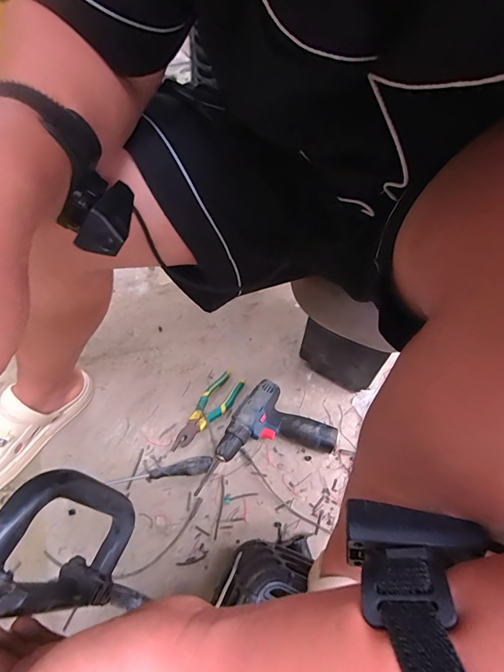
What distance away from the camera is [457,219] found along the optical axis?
0.670ft

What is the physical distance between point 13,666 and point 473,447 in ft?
0.808

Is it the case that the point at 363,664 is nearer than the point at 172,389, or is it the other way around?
the point at 363,664

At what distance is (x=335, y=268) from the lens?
44.4 centimetres

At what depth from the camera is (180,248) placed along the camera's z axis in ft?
1.394

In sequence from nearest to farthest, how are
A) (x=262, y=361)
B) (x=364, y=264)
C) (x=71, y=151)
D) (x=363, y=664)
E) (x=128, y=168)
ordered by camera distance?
1. (x=363, y=664)
2. (x=71, y=151)
3. (x=128, y=168)
4. (x=364, y=264)
5. (x=262, y=361)

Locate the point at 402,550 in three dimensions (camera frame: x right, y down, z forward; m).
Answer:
(0.077, 0.110, 0.199)

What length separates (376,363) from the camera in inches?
28.66

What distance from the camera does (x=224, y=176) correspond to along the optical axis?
395mm

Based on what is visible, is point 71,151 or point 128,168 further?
point 128,168

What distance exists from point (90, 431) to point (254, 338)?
39.3 centimetres

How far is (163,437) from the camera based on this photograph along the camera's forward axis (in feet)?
2.482

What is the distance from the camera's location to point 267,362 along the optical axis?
0.866m

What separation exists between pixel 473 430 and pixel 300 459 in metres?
0.620

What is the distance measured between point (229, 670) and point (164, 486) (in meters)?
0.590

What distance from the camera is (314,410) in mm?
810

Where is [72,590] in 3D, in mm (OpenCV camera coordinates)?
(-138, 196, 298)

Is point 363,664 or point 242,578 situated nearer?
point 363,664

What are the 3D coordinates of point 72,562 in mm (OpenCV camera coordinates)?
(-146, 184, 314)

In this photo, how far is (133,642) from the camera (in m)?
0.161

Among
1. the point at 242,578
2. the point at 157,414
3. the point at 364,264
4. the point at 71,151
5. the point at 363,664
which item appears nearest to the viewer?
the point at 363,664

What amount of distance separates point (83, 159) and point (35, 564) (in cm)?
66.0

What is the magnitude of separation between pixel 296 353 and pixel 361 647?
741 millimetres
